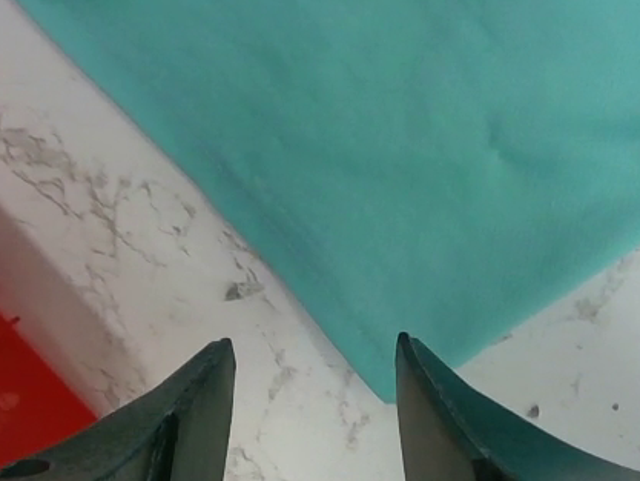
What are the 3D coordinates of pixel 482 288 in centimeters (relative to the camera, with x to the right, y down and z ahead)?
(5.3, 1.6, 19.7)

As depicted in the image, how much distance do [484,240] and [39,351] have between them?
6.57 inches

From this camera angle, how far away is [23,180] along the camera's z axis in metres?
0.20

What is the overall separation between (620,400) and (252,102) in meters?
0.16

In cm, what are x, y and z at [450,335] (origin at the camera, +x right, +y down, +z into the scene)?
(4.4, 3.2, 20.4)

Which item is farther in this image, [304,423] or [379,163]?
[304,423]

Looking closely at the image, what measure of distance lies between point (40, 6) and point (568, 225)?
176 millimetres

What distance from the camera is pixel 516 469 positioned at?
7.2cm

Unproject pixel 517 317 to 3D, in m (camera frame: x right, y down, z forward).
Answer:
(0.066, 0.026, 0.199)

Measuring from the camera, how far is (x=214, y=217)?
0.20 m

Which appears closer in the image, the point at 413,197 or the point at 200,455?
the point at 200,455

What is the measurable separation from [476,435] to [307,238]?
0.12 meters

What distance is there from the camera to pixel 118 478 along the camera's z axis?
0.07m

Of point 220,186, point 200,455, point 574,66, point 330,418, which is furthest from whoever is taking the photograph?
point 330,418

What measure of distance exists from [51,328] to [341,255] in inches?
4.43

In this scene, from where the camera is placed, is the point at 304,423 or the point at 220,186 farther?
the point at 304,423

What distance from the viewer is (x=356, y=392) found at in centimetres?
21.5

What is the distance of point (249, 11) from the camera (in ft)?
0.60

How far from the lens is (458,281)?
19.8 centimetres

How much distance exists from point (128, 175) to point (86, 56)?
0.04 m

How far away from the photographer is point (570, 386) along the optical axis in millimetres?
205

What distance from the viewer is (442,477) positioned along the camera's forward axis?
0.306ft

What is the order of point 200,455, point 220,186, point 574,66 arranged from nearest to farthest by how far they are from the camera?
1. point 200,455
2. point 574,66
3. point 220,186
